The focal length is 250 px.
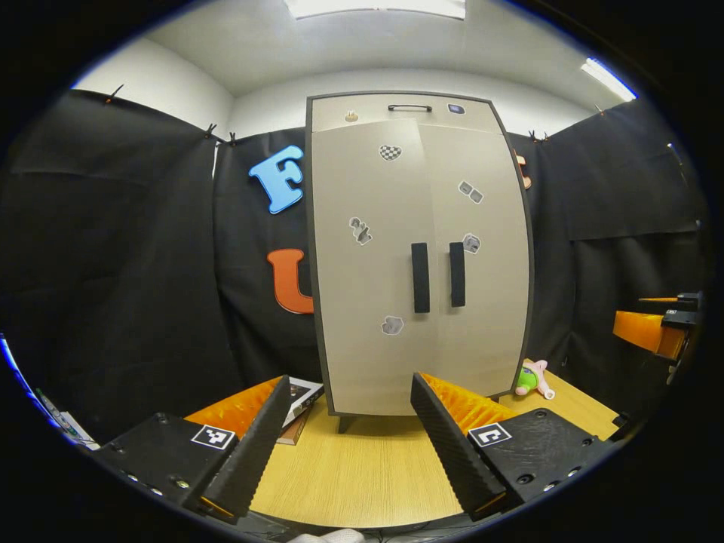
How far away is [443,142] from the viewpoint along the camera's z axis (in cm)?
42.2

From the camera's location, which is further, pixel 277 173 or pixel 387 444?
pixel 277 173

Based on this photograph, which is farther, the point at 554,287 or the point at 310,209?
the point at 554,287

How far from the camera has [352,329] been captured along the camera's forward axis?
1.495 ft

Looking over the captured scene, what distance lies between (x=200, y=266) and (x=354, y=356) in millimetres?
744

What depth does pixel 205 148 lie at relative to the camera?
0.76 meters

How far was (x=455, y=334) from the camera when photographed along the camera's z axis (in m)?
0.46

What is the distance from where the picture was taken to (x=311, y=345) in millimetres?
942

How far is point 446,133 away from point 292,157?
720 mm

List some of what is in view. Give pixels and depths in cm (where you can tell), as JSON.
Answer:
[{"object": "tall beige shoe cabinet", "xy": [396, 226], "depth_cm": 42.0}, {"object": "small plush toy", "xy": [533, 378], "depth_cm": 57.7}, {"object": "light wooden table", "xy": [366, 468]}]

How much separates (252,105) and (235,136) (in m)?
0.41

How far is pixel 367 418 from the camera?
60.5cm

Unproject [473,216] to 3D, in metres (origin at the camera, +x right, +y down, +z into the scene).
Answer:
(0.222, -0.124, 0.435)

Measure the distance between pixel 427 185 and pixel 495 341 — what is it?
40.3cm

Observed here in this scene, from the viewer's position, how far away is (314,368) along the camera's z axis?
0.95m

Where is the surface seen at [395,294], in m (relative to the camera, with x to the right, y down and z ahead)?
(0.061, 0.047, 0.433)

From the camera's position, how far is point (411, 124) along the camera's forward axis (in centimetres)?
39.0
